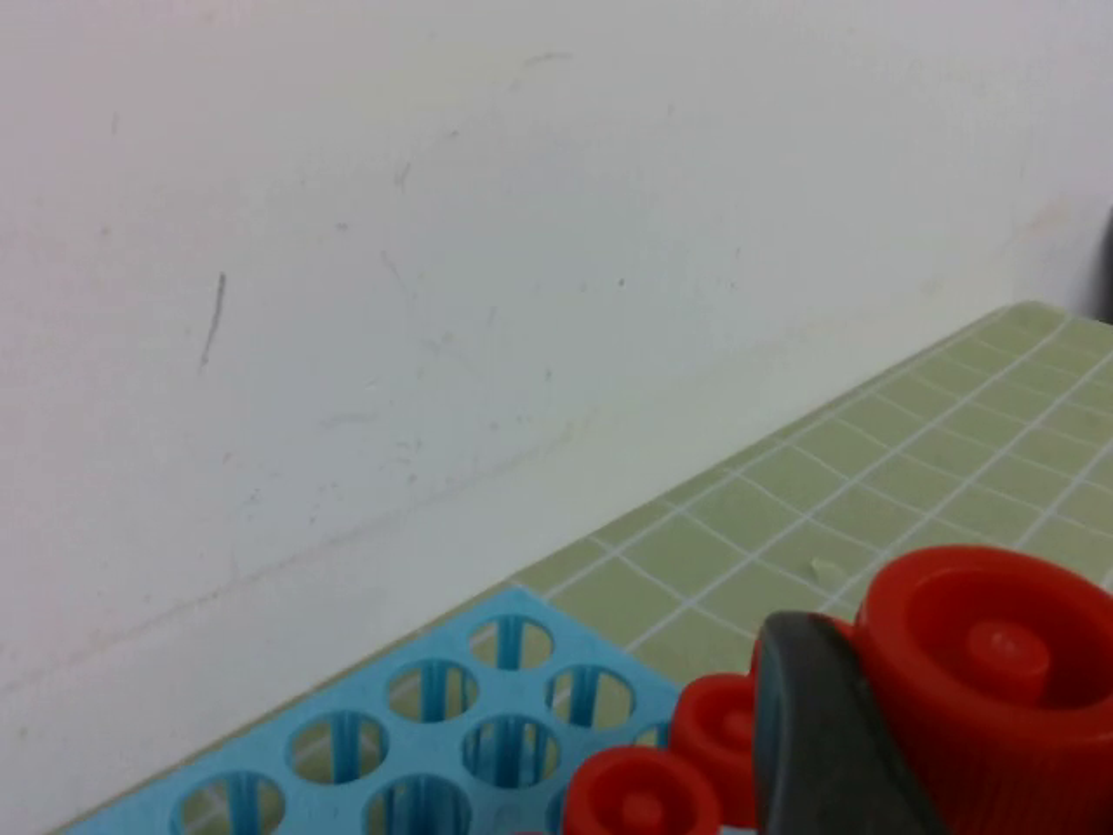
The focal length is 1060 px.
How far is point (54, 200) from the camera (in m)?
0.25
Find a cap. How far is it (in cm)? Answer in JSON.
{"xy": [635, 790], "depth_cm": 19.8}
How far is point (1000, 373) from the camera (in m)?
0.66
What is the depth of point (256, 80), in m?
0.28
